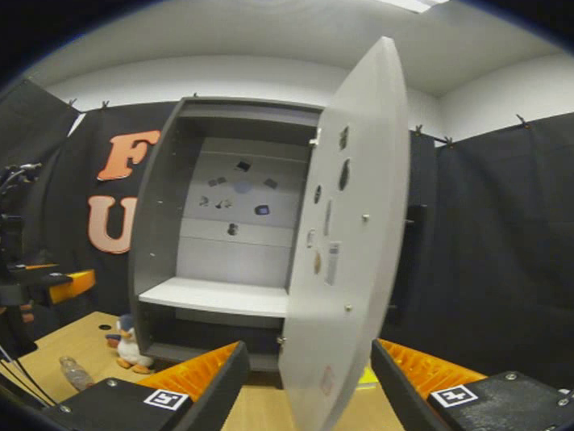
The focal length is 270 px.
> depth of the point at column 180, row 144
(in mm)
From where the picture was taken, the point at column 180, row 144 is about 669 millimetres away.
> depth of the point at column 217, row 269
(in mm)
From where the picture was taken, the point at column 217, row 269 is about 850 millimetres away.
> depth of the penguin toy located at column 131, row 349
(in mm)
From where the picture was taken, the penguin toy located at column 131, row 349 is about 588 millimetres away.
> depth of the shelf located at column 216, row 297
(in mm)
From where the picture was taken, the shelf located at column 216, row 297 is about 658 millimetres away.
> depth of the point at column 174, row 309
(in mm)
From where the picture was taken, the point at column 174, row 309 is about 843 millimetres away.
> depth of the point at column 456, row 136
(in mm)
From where the picture was taken, the point at column 456, row 136 is about 1635 millimetres away.
